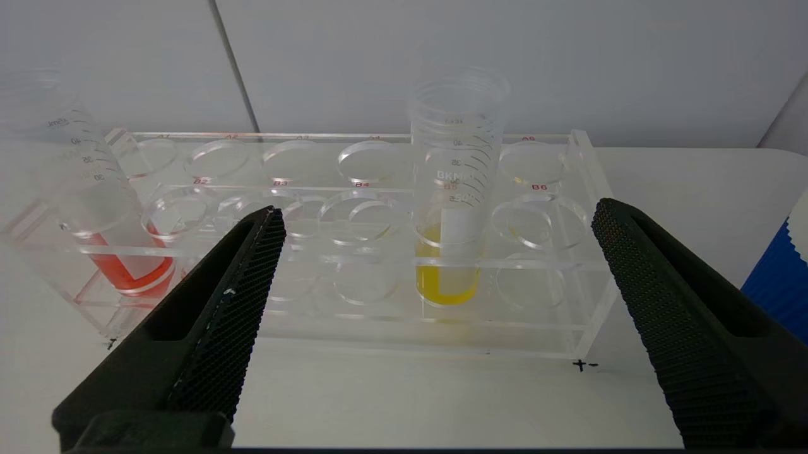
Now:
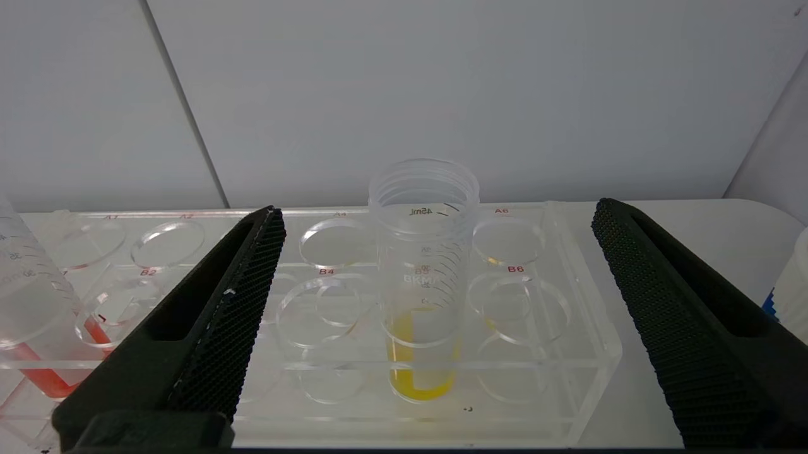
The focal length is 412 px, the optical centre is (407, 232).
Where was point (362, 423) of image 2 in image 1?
[390, 325]
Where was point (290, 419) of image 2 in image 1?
[325, 319]
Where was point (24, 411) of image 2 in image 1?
[99, 298]
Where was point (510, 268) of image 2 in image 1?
[534, 186]
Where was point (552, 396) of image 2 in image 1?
[565, 309]
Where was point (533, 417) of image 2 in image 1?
[547, 326]
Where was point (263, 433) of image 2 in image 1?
[301, 330]
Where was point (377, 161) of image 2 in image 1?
[406, 92]
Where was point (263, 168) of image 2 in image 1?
[295, 98]
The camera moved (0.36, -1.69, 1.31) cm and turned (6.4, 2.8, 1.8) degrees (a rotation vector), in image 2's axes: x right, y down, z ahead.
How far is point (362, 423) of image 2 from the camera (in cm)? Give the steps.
In image 1: (390, 325)
Lens distortion: small
Corrected for the turn = (390, 325) rotated by (-6.4, -2.8, -1.8) degrees = (373, 376)
Parallax in y = 376 − 423 = -47 px
Pixels from centre = 376 − 232 = 144 px
Depth = (focal length × move down − pixels from centre × move ahead) ÷ parallax = (412 × (-1.69) − 144 × 1.31) ÷ (-47) = (-696.28 − 188.64) ÷ (-47) = -884.92 ÷ (-47) = 18.8 cm
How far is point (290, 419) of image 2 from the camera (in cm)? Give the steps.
In image 1: (325, 319)
Lens distortion: small
Corrected for the turn = (325, 319) rotated by (-6.4, -2.8, -1.8) degrees = (305, 373)
Parallax in y = 373 − 419 = -46 px
Pixels from centre = 373 − 232 = 141 px
Depth = (focal length × move down − pixels from centre × move ahead) ÷ parallax = (412 × (-1.69) − 141 × 1.31) ÷ (-46) = (-696.28 − 184.71) ÷ (-46) = -880.99 ÷ (-46) = 19.2 cm
